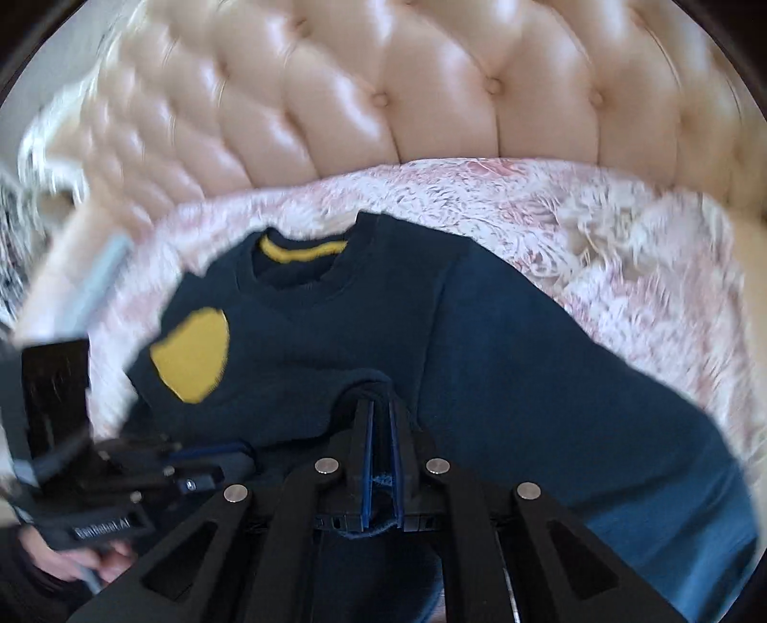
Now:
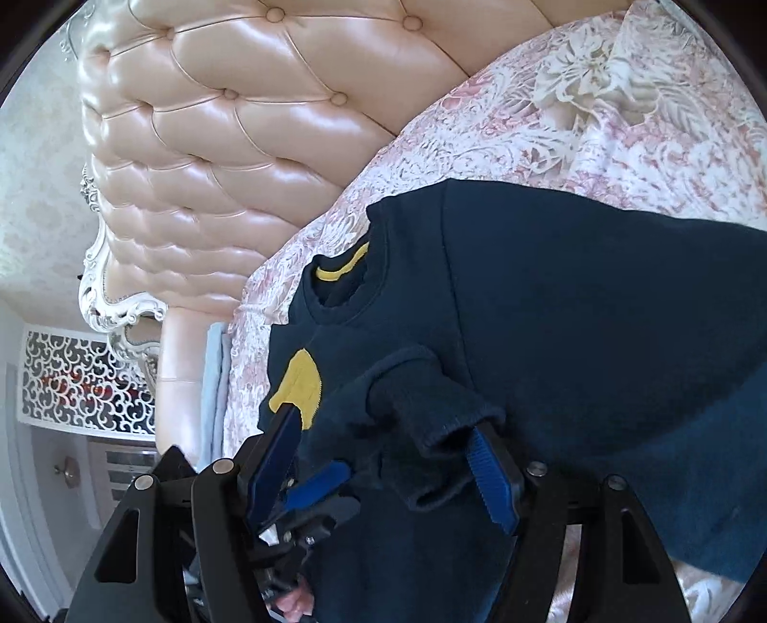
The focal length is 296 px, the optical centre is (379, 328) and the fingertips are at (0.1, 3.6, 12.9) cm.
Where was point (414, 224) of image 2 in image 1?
[411, 257]
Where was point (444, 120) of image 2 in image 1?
[465, 179]
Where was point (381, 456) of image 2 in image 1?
[295, 468]
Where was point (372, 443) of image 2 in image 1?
[294, 454]
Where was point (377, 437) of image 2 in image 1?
[304, 450]
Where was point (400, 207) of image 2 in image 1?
[401, 233]
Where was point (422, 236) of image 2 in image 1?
[414, 272]
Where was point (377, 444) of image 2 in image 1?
[299, 457]
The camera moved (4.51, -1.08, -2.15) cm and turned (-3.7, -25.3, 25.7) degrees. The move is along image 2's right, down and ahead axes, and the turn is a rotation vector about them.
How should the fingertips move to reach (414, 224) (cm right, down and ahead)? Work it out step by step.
Match in image 1: (411, 257)
Lens distortion: small
Corrected for the turn = (411, 257) rotated by (3.7, 25.3, -25.7) degrees = (510, 186)
Parallax in x = 510 - 414 = 96 px
Pixels from centre = 510 - 379 = 131 px
Depth = (focal length × move right - pixels from centre × move ahead) / parallax = (296 × 4.51 - 131 × (-2.15)) / 96 = (1334.96 - (-281.65)) / 96 = 1616.61 / 96 = 16.8 cm
Right of the camera ≈ 2.1 cm
Down from the camera ≈ -6.2 cm
From the fingertips = (right, down, depth) - fingertips = (2.1, -6.2, 16.8) - (0.1, 3.6, 12.9) = (2.0, -9.8, 3.9) cm
Between the fingers? no
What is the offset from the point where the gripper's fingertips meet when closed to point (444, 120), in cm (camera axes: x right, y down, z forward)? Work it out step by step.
Match in image 1: (465, 179)
Lens distortion: too large to triangulate
Depth by eye ≈ 22.0 cm
Right of the camera ≈ 6.0 cm
Down from the camera ≈ -19.3 cm
From the fingertips = (right, down, depth) - fingertips = (6.0, -19.3, 22.0) - (0.1, 3.6, 12.9) = (5.9, -22.9, 9.1) cm
Between the fingers? no
